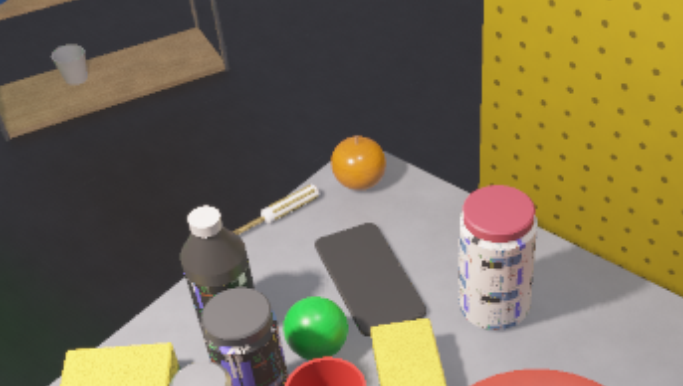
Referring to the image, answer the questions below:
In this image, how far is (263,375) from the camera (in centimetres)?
93.3

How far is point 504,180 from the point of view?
5.329ft

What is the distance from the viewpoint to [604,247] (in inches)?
60.99

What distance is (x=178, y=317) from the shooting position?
3.624 feet

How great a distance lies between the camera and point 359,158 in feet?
3.917

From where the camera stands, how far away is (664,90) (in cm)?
130.2
